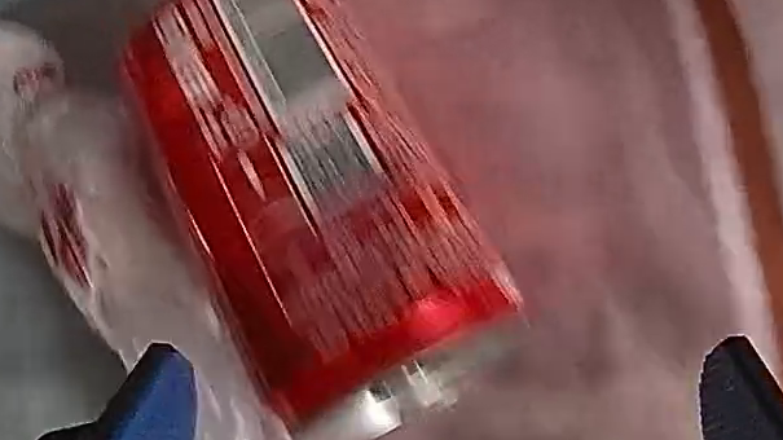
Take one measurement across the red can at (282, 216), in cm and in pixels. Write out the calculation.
Real size: about 4.8 cm
Opposite edges: (204, 263), (421, 133)
Size in the image = sqrt((421 - 204)^2 + (263 - 133)^2) = 253 px
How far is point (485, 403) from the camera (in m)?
0.17
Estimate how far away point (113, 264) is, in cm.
16.9
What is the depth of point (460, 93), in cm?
18.9
